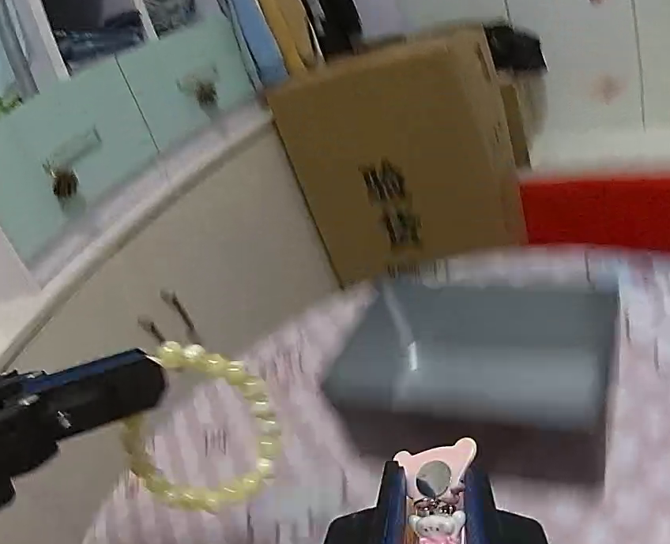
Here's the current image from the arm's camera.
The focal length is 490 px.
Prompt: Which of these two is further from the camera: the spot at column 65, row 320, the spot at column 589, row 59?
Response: the spot at column 589, row 59

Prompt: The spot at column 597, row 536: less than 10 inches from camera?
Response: yes

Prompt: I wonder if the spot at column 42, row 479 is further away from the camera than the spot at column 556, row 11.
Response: no

